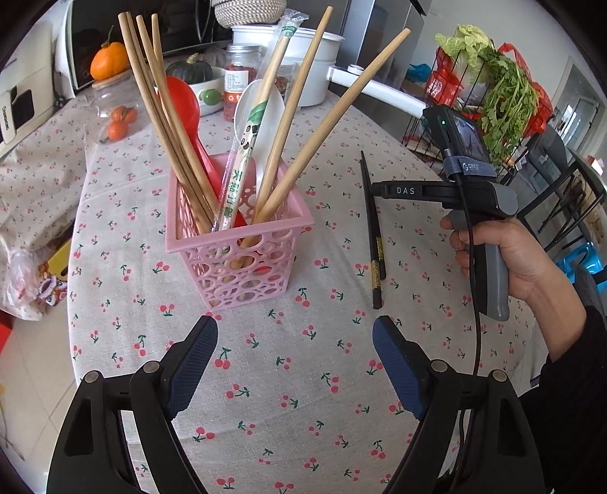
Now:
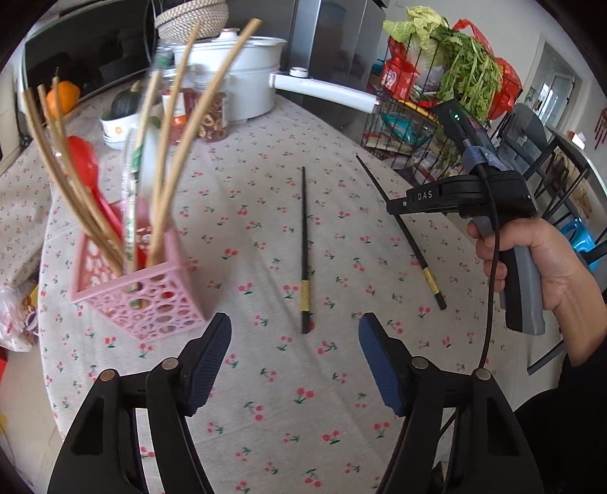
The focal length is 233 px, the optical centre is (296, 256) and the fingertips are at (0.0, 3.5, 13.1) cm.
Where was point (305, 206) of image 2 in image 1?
[368, 194]
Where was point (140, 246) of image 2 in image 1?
[242, 203]
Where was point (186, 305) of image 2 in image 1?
[282, 270]
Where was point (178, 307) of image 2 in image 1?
[274, 271]
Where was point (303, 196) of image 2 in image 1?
[364, 185]
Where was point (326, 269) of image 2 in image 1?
[389, 253]
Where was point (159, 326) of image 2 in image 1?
[240, 293]
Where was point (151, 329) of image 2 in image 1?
[230, 295]
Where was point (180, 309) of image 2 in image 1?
[274, 273]
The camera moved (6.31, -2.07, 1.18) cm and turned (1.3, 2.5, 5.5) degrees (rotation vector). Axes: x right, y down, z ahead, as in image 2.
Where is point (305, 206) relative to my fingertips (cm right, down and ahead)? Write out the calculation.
Match in image 1: (368, 194)
Lens distortion: too large to triangulate
Depth ≈ 28.9 cm
Right of the camera = (x - centre x) × depth / focal length = (305 - 296) × 28.9 / 233 = 1.1 cm
Down from the camera = (y - centre y) × depth / focal length = (206 - 256) × 28.9 / 233 = -6.2 cm
From the fingertips = (right, down, depth) - fingertips = (1.1, -6.2, 28.9) - (0.0, 3.5, 13.1) = (1.1, -9.7, 15.8) cm
Between the fingers? no
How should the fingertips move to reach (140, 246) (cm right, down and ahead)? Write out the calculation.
Match in image 1: (242, 203)
Lens distortion: too large to triangulate
Depth ≈ 13.6 cm
Right of the camera ≈ -10.8 cm
Down from the camera ≈ -0.7 cm
From the fingertips = (right, down, depth) - fingertips = (-10.8, -0.7, 13.6) - (0.0, 3.5, 13.1) = (-10.8, -4.2, 0.5) cm
Between the fingers? no
